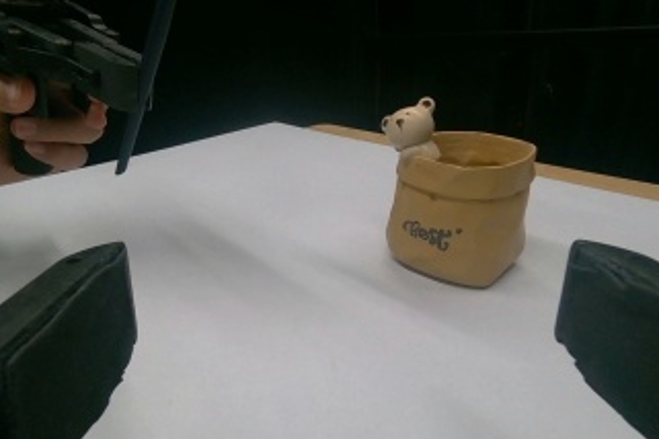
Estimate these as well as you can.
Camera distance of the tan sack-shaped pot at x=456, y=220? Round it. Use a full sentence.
The tan sack-shaped pot at x=456, y=220 appears at a camera distance of 25 centimeters.
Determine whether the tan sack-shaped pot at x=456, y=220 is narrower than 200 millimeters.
yes
